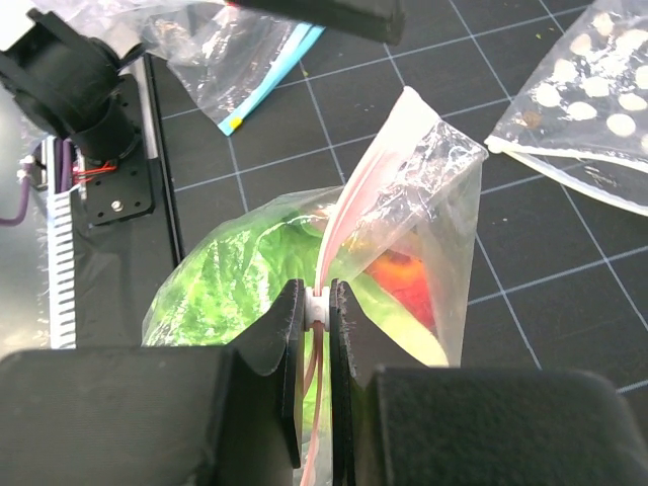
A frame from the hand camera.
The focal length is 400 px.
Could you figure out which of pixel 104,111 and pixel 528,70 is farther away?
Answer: pixel 528,70
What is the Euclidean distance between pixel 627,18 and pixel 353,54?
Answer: roughly 31.6 cm
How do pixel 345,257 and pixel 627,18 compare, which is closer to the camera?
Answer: pixel 345,257
